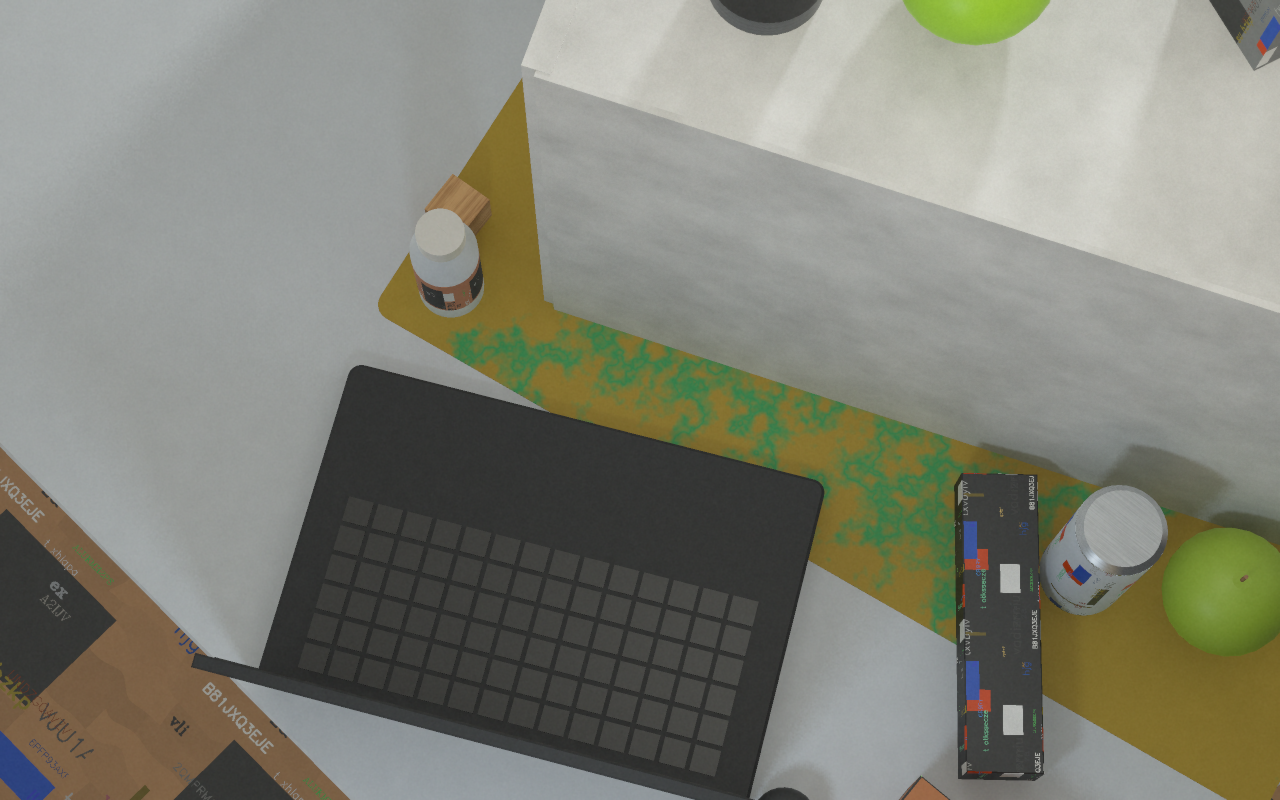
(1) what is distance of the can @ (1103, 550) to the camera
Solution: 1.38 m.
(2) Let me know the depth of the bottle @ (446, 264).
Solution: 1.47 m.
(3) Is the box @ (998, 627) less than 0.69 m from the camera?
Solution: No.
